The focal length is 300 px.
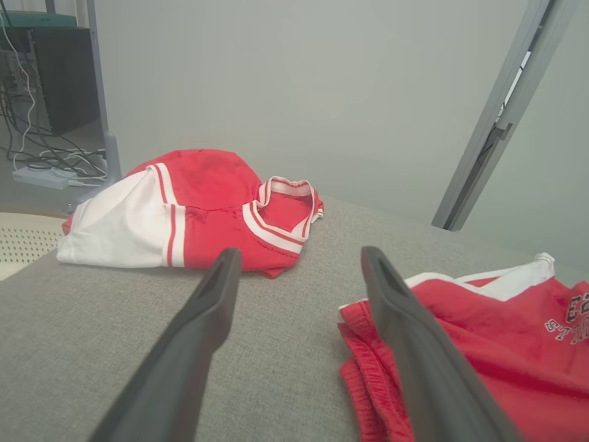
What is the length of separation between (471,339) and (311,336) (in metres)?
0.109

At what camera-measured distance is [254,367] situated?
0.641ft

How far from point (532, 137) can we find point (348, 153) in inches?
14.51

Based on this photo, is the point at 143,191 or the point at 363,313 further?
the point at 143,191

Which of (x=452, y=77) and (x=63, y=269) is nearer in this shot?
(x=63, y=269)

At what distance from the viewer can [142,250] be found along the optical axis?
9.96 inches

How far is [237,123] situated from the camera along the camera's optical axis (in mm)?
757

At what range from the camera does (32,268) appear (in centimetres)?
26.7

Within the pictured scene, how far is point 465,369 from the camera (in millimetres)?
58

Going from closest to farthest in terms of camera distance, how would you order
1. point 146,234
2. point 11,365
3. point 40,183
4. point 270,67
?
point 11,365
point 146,234
point 270,67
point 40,183

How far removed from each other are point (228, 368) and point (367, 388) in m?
0.090

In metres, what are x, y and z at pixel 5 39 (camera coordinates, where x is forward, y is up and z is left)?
(1.113, 0.678, 1.075)

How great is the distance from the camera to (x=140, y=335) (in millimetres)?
208

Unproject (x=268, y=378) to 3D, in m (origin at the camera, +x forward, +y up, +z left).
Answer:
(0.190, -0.102, 0.017)

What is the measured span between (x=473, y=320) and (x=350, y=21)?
59.9 cm

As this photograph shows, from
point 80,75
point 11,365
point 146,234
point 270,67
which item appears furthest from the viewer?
point 80,75

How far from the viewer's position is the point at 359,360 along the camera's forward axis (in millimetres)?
181

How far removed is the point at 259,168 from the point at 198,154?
435 millimetres

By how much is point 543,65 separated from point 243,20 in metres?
0.591

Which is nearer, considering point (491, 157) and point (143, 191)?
point (143, 191)

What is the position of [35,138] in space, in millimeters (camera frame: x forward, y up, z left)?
(1325, 361, 1128)

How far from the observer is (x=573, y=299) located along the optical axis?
25.3cm

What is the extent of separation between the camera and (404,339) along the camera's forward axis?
69 mm
